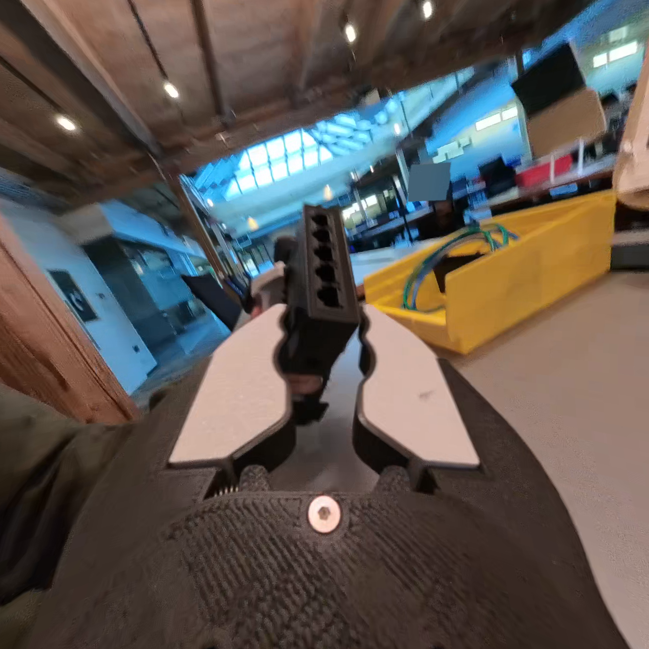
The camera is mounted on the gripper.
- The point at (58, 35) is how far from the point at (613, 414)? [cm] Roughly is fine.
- 395 cm
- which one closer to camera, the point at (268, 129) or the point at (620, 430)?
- the point at (620, 430)
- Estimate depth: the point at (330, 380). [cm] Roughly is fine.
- 40 cm
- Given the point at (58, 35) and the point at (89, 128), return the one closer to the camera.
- the point at (58, 35)
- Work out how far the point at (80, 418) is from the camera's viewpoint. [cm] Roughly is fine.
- 60 cm
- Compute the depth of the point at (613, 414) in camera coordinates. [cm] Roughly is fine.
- 19 cm
